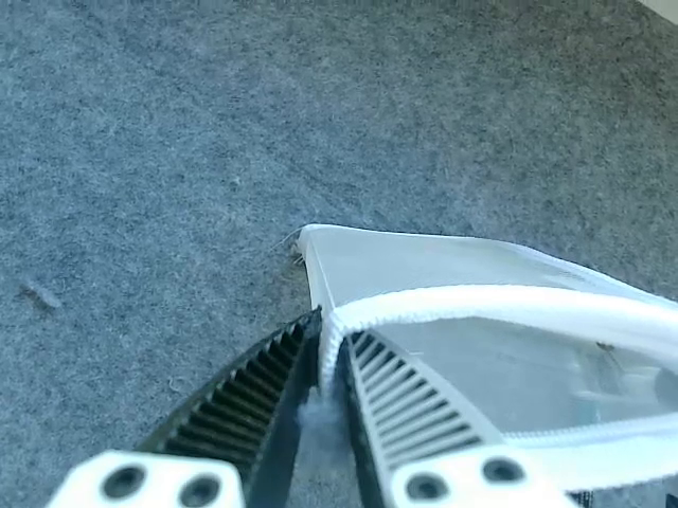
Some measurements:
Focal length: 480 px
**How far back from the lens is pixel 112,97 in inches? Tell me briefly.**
I'd say 12.1 inches.

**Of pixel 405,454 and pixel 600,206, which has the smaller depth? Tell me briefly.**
Pixel 405,454 is closer to the camera.

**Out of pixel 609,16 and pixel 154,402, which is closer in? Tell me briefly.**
The nearer one is pixel 154,402.

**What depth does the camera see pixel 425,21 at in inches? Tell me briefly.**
I'd estimate 13.8 inches.

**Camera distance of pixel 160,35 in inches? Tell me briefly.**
Roughly 12.8 inches from the viewpoint.

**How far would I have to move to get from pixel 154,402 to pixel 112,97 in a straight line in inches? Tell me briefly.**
I get 7.6 inches.

